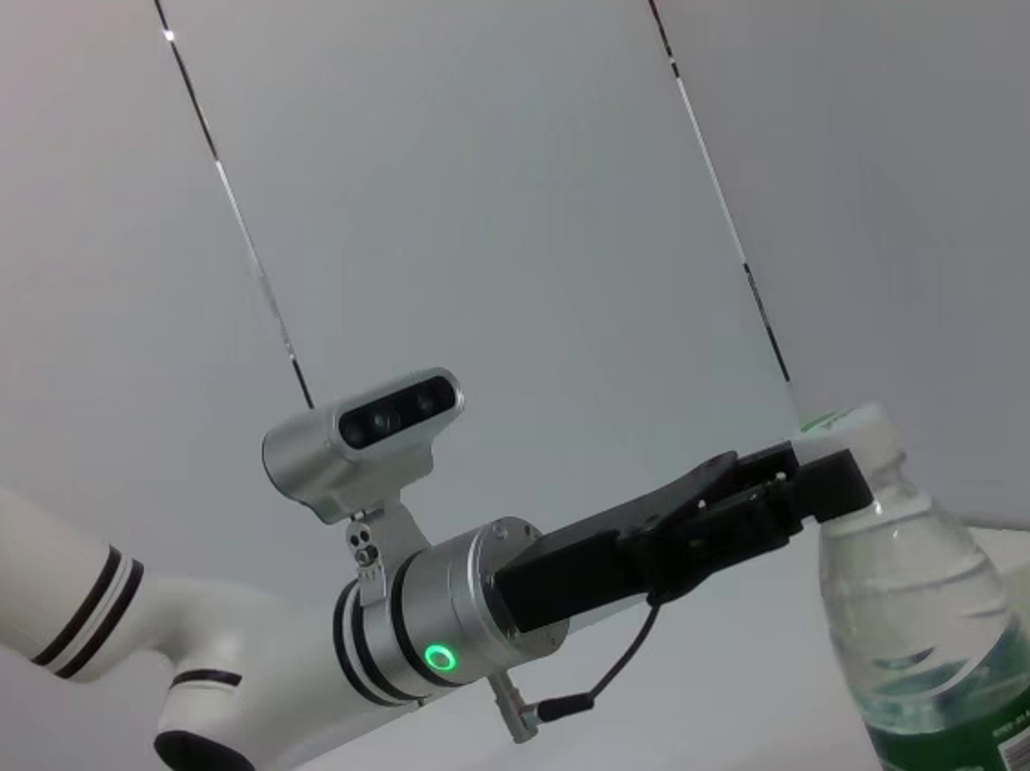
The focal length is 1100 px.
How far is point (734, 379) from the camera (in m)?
0.97
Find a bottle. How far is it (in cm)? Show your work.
Pixel: (934, 653)
Edge pixels: (834, 641), (998, 575)
Size in pixels = sqrt((998 - 834)^2 + (641 - 575)^2) = 177 px
Real size ≈ 5.8 cm
Depth = focal length * real size / size in pixels = 1100 * 5.8 / 177 = 36.0 cm
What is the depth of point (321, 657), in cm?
45.9
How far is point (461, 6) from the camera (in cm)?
92.7
